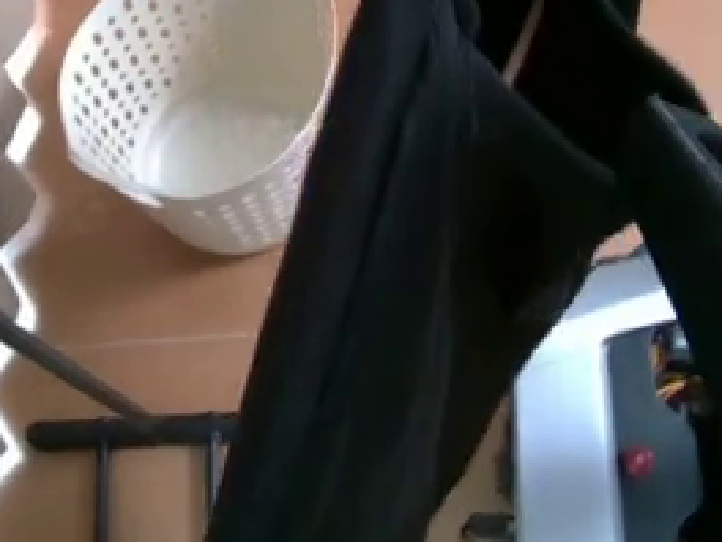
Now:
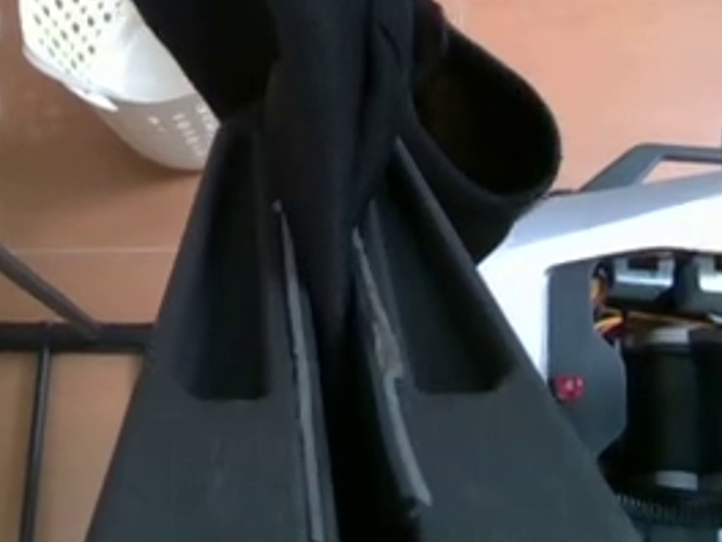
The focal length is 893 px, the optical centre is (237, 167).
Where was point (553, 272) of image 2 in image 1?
[611, 343]
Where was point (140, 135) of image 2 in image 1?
[186, 227]
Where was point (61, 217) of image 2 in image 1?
[110, 310]
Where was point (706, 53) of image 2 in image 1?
out of view
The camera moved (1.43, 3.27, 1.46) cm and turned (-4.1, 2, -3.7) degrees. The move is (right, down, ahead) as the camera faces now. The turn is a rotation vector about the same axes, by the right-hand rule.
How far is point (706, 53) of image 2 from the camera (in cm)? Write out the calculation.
In image 1: out of view, so can't triangulate
Depth: about 133.9 cm
